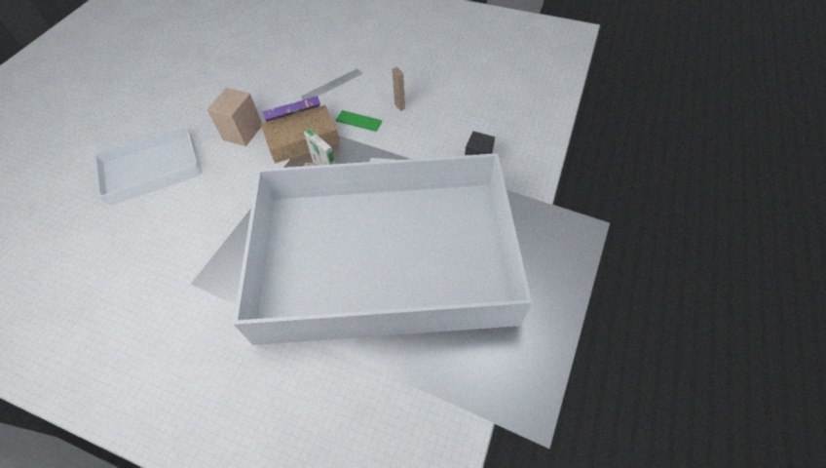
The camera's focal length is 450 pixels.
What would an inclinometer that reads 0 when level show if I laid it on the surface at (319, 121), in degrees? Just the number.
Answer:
0
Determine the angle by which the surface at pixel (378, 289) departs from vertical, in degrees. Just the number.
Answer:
90
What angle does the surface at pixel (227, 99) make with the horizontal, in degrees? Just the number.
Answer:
0
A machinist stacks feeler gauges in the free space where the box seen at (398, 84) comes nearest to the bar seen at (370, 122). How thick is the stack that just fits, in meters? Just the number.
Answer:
0.046
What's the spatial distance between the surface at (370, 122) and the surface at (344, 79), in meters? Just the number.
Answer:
0.146
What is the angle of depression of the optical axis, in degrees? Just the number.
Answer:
57
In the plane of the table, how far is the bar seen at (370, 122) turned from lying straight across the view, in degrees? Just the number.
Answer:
21
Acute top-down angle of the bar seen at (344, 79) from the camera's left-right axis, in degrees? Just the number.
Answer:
38
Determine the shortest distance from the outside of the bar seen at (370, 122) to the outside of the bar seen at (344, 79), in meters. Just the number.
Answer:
0.072
